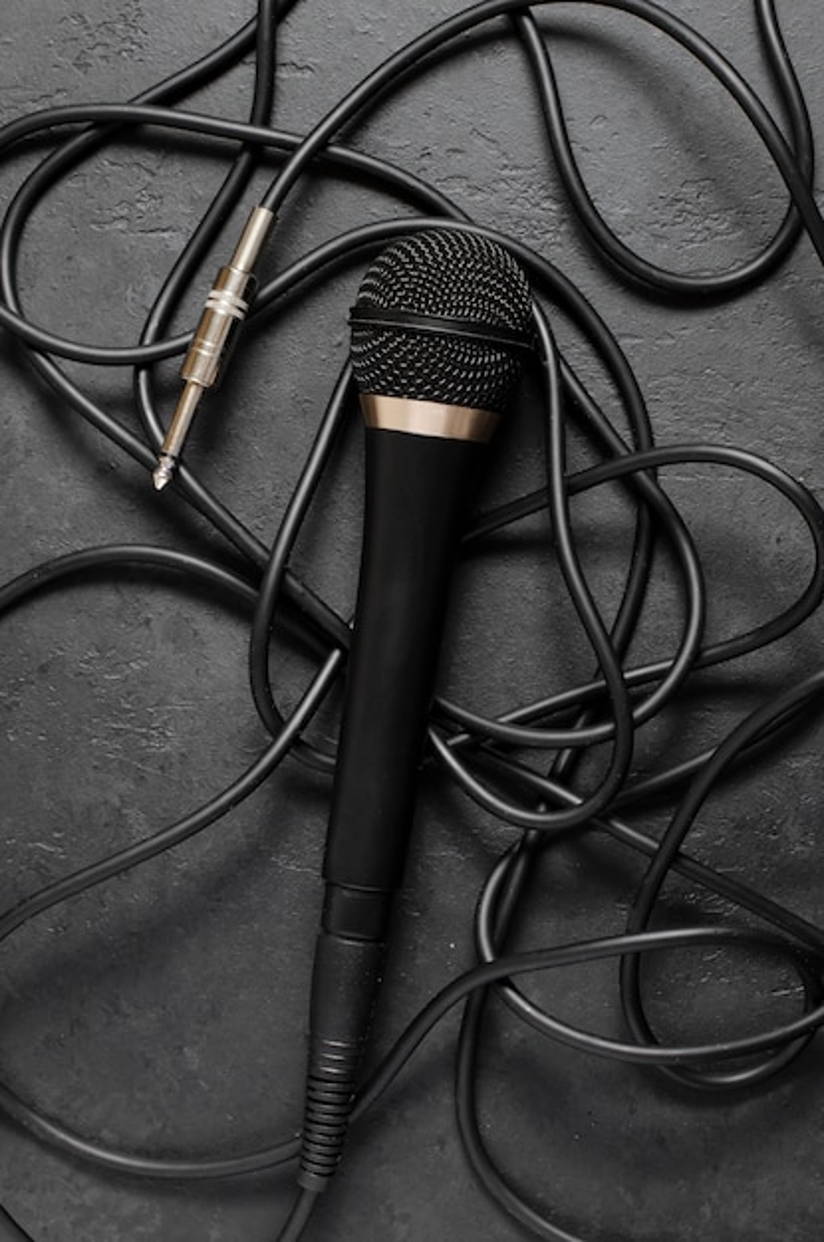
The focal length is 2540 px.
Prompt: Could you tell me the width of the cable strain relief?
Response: 1.3 centimeters

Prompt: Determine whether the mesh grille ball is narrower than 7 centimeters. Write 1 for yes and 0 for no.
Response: 1

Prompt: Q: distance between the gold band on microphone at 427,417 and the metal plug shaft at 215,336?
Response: 6.7 centimeters

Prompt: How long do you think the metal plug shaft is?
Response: 8.5 centimeters

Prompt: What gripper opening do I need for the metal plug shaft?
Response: 1.1 centimeters

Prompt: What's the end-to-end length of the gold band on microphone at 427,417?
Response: 3.7 centimeters

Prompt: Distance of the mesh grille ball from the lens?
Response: 68.6 centimeters

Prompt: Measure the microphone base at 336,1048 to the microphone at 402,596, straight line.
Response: 13.0 centimeters

